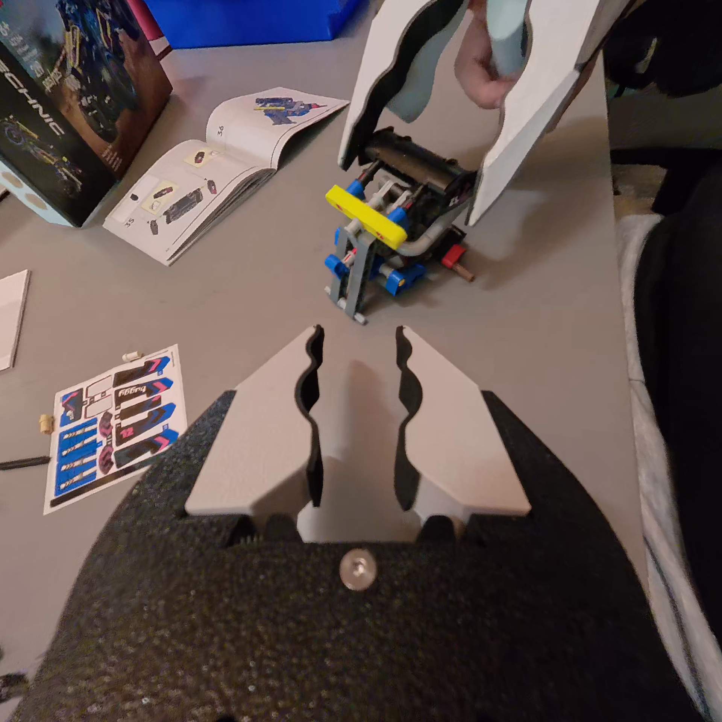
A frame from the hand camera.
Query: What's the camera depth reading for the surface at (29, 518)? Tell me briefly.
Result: It's roughly 16.8 centimetres from the lens.
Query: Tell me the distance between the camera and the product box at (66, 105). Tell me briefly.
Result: Looks like 26.2 centimetres.
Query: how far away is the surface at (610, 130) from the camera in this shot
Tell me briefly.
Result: It's about 29.5 centimetres away.
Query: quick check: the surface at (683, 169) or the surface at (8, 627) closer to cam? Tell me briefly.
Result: That's the surface at (8, 627).
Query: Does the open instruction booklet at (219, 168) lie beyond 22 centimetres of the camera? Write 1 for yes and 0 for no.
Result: 1
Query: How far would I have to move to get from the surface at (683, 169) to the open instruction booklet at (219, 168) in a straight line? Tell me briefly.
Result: I'd say 44.1 centimetres.
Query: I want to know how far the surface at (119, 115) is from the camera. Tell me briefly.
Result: It's about 31.2 centimetres away.
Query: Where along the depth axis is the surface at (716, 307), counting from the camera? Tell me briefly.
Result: About 16.6 centimetres.
